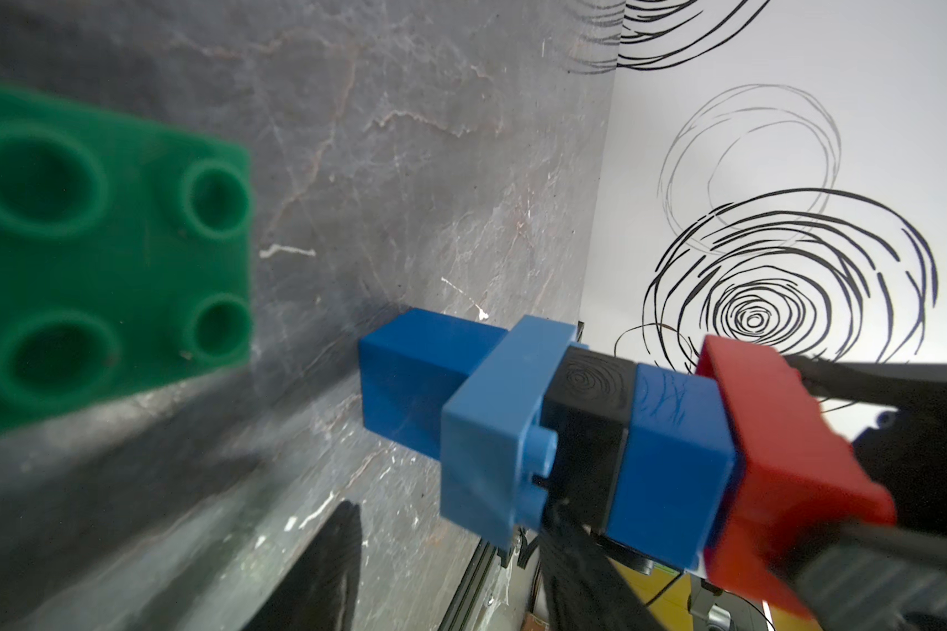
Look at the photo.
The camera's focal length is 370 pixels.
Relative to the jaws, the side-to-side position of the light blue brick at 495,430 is 1.0 cm right.
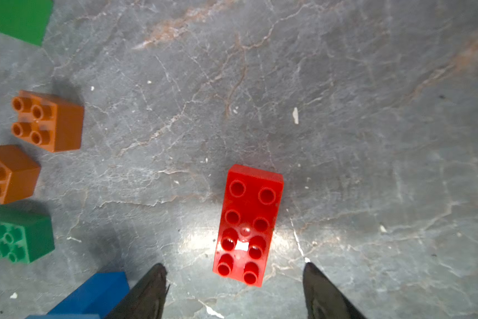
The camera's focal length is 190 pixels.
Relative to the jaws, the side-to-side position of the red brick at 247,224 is 0.6 cm right.
